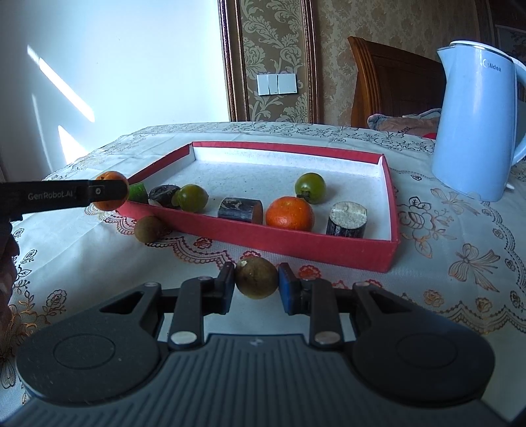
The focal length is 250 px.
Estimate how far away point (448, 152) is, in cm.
28.0
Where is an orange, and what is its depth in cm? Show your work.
Pixel: (289, 212)
Edges: (267, 209), (314, 216)
Size in pixels = √((314 - 267)² + (216 - 209)²) = 48 px
Physical size ≈ 4.2 cm
Depth = focal length × physical size / size in pixels = 250 × 4.2 / 48 = 21.9 cm
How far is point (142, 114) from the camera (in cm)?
90.0
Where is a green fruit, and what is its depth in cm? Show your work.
Pixel: (309, 187)
Edges: (297, 180), (325, 194)
Size in pixels = √((325 - 297)² + (194 - 180)²) = 31 px
Physical size ≈ 3.4 cm
Depth = focal length × physical size / size in pixels = 250 × 3.4 / 31 = 27.4 cm
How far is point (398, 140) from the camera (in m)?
0.488
